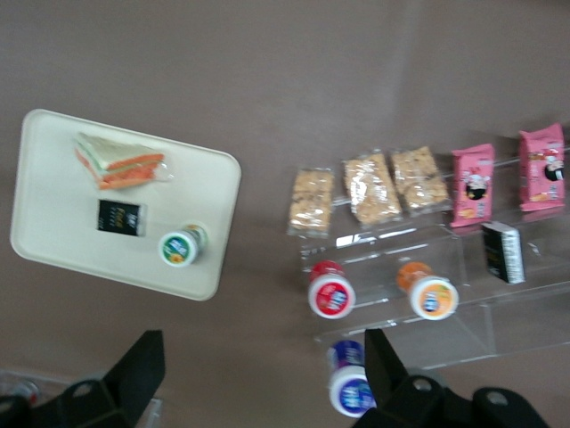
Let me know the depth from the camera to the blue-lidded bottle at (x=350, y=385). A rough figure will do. From the lens, the blue-lidded bottle at (x=350, y=385) is about 38 centimeters away.
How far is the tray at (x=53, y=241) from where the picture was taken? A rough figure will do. The camera sees the tray at (x=53, y=241) at a depth of 61 centimeters.
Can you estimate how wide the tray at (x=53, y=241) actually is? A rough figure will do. The physical width of the tray at (x=53, y=241) comes out to 27 centimeters.
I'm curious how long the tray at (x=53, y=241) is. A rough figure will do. Judging from the image, the tray at (x=53, y=241) is about 39 centimeters long.
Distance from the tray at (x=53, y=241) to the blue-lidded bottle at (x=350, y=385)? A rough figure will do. distance from the blue-lidded bottle at (x=350, y=385) to the tray at (x=53, y=241) is roughly 56 centimeters
